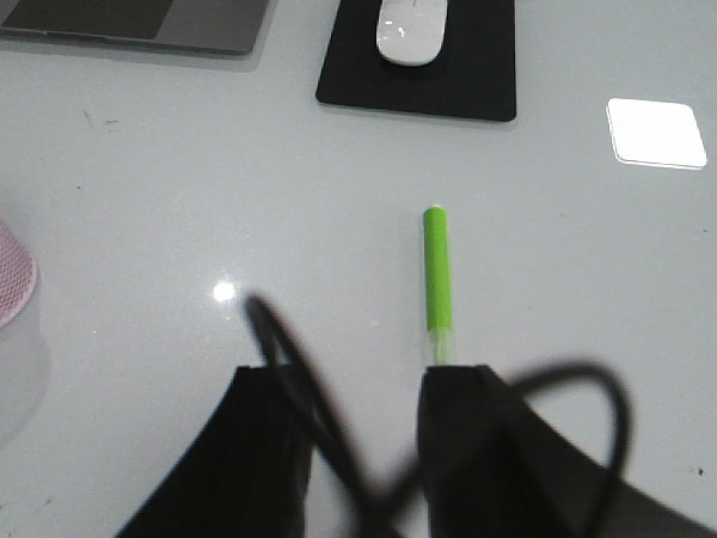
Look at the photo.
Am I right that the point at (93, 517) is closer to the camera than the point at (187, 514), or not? no
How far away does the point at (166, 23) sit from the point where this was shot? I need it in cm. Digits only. 51.4
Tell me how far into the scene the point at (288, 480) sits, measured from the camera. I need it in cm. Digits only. 8.2
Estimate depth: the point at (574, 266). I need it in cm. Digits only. 39.6
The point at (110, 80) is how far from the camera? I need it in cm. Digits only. 48.5
